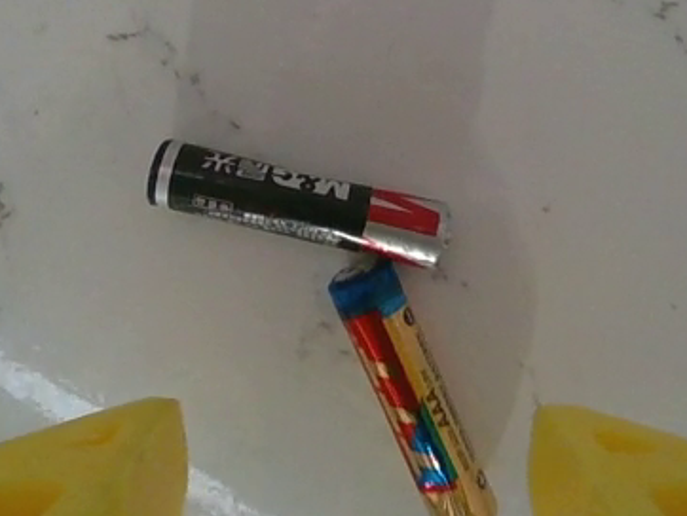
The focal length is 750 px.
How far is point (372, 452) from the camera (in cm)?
11.6
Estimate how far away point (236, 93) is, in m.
0.112
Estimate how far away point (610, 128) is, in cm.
11.1
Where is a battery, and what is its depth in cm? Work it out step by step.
Location: (192, 181)
Edges: (150, 169), (448, 237)
Apparent size = √((448 − 150)² + (237 − 169)²) = 306 px
Real size ≈ 4.3 cm
Distance = focal length × real size / apparent size = 750 × 4.3 / 306 = 10.5 cm
